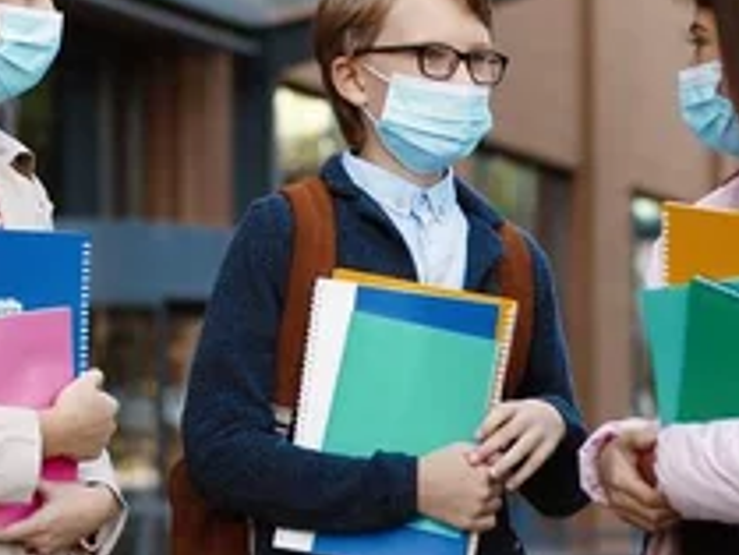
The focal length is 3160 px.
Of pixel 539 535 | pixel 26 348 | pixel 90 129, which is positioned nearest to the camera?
pixel 26 348

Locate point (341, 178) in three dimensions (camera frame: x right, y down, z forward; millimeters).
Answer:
(-38, -133, 4271)

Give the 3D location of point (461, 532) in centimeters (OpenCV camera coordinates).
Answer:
(12, 33, 411)

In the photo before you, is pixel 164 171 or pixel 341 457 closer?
pixel 341 457

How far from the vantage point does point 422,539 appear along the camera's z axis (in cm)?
408

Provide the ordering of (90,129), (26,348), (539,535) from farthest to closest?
(539,535) > (90,129) > (26,348)

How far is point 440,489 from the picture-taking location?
158 inches

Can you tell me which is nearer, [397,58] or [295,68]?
[397,58]

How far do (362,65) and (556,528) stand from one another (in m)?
27.5

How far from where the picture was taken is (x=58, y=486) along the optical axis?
12.7 ft

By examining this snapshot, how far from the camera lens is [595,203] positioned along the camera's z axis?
32.5m

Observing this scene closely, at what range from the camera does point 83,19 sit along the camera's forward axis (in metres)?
23.3

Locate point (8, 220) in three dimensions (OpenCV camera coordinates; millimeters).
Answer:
(-459, -72, 4029)

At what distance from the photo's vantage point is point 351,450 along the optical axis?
4085 mm

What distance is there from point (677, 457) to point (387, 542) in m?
0.40

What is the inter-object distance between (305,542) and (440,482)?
0.66 feet

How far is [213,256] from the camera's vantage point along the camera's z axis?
1968 cm

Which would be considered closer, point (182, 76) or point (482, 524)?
point (482, 524)

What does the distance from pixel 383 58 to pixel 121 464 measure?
49.4 feet

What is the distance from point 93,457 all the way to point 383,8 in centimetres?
77

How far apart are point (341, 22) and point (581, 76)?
92.9 ft

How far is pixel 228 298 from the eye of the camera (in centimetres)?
416

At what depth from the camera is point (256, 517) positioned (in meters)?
4.11
